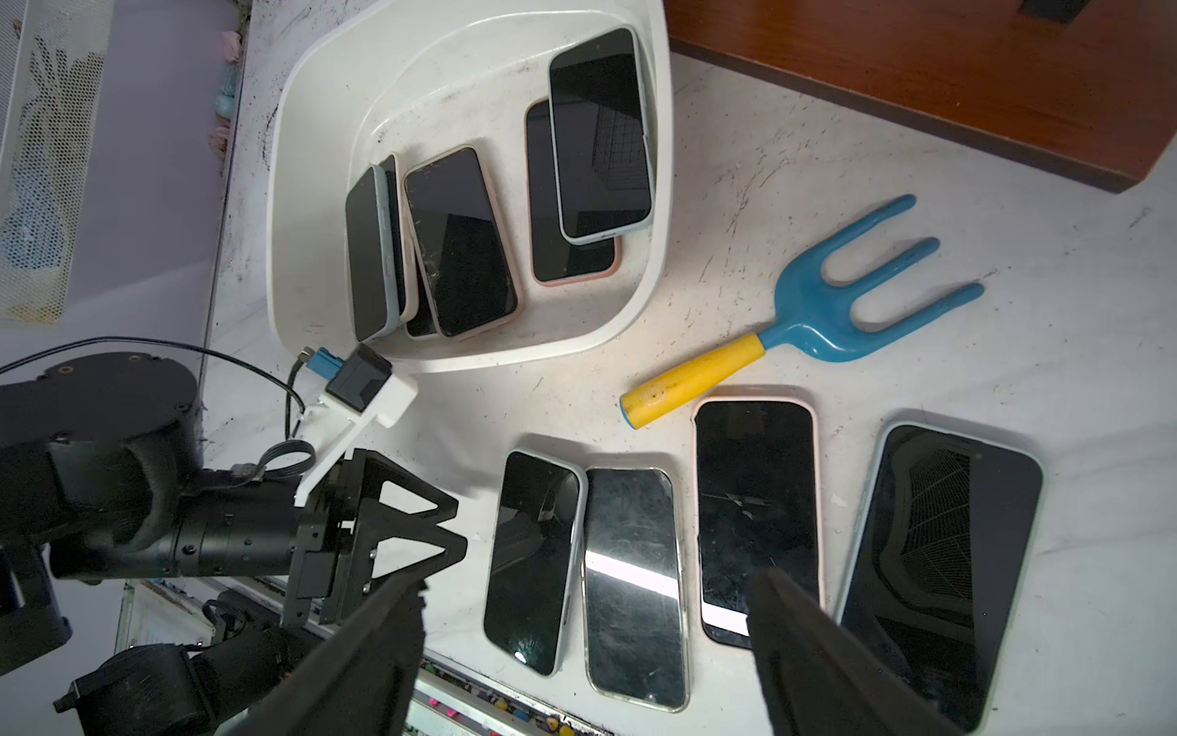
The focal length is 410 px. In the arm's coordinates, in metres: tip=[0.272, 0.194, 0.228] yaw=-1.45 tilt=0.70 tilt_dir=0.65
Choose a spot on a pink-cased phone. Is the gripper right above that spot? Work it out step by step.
Pink-cased phone: pixel (460, 243)
Where the gripper would land: (702, 481)
Offset right in the picture ≈ -0.199 m
Offset up in the picture ≈ 0.180 m
Picture right, in the arm's axes = (cos(yaw), sin(yaw)) = (cos(-1.45), sin(-1.45)) = (0.121, -0.993)
Picture up, in the arm's axes = (-sin(yaw), cos(yaw)) = (0.993, 0.121)
Move = offset right · picture right + offset up · picture up = -0.199 · (0.121, -0.993) + 0.180 · (0.993, 0.121) = (0.155, 0.219) m
New position = tip + move = (0.272, 0.194) + (0.155, 0.219) = (0.427, 0.413) m
Distance to move = √(0.155² + 0.219²) = 0.268 m
Lined up (within 0.02 m)? 0.268 ≥ 0.02, so no
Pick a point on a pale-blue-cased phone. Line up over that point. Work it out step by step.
Pale-blue-cased phone: pixel (599, 134)
Where the gripper would land: (702, 481)
Offset right in the picture ≈ -0.069 m
Offset up in the picture ≈ 0.244 m
Picture right, in the arm's axes = (cos(yaw), sin(yaw)) = (cos(-1.45), sin(-1.45)) = (0.121, -0.993)
Picture up, in the arm's axes = (-sin(yaw), cos(yaw)) = (0.993, 0.121)
Move = offset right · picture right + offset up · picture up = -0.069 · (0.121, -0.993) + 0.244 · (0.993, 0.121) = (0.234, 0.098) m
New position = tip + move = (0.272, 0.194) + (0.234, 0.098) = (0.506, 0.292) m
Distance to move = √(0.234² + 0.098²) = 0.254 m
Lined up already (within 0.02 m)? 0.254 ≥ 0.02, so no
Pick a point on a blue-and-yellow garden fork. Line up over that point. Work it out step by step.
Blue-and-yellow garden fork: pixel (821, 318)
Where the gripper would land: (702, 481)
Offset right in the picture ≈ 0.076 m
Offset up in the picture ≈ 0.098 m
Picture right, in the arm's axes = (cos(yaw), sin(yaw)) = (cos(-1.45), sin(-1.45)) = (0.121, -0.993)
Picture up, in the arm's axes = (-sin(yaw), cos(yaw)) = (0.993, 0.121)
Move = offset right · picture right + offset up · picture up = 0.076 · (0.121, -0.993) + 0.098 · (0.993, 0.121) = (0.107, -0.064) m
New position = tip + move = (0.272, 0.194) + (0.107, -0.064) = (0.379, 0.130) m
Distance to move = √(0.107² + (-0.064)²) = 0.125 m
Lined up already (within 0.02 m)? 0.125 ≥ 0.02, so no
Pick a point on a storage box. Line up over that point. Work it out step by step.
Storage box: pixel (279, 191)
Where the gripper would land: (702, 481)
Offset right in the picture ≈ -0.348 m
Offset up in the picture ≈ 0.225 m
Picture right, in the arm's axes = (cos(yaw), sin(yaw)) = (cos(-1.45), sin(-1.45)) = (0.121, -0.993)
Picture up, in the arm's axes = (-sin(yaw), cos(yaw)) = (0.993, 0.121)
Move = offset right · picture right + offset up · picture up = -0.348 · (0.121, -0.993) + 0.225 · (0.993, 0.121) = (0.181, 0.373) m
New position = tip + move = (0.272, 0.194) + (0.181, 0.373) = (0.453, 0.567) m
Distance to move = √(0.181² + 0.373²) = 0.415 m
Lined up already (within 0.02 m)? 0.415 ≥ 0.02, so no
